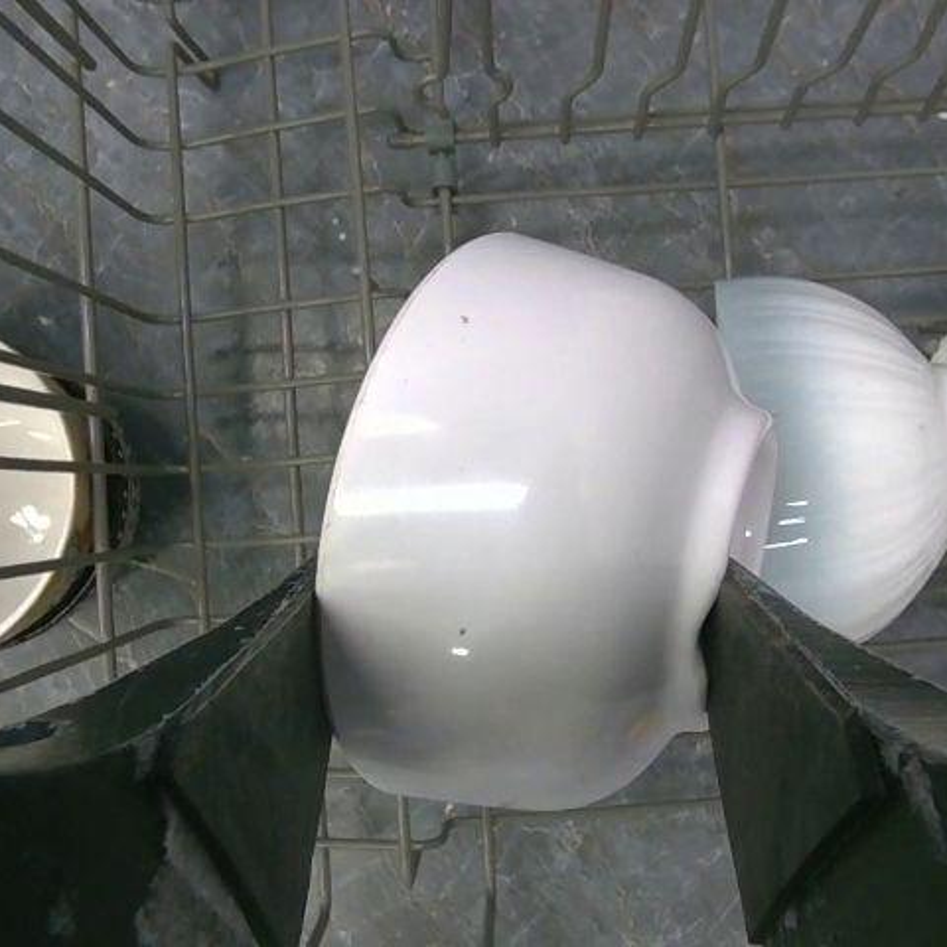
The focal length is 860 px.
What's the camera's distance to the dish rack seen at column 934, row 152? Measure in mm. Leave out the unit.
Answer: 367
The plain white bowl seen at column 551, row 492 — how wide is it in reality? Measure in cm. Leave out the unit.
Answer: 5.9
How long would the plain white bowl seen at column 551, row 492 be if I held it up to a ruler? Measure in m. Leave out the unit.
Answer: 0.091
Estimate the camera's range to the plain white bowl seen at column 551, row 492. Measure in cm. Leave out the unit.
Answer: 11.9
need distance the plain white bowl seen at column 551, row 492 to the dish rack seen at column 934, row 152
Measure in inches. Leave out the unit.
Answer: 13.2
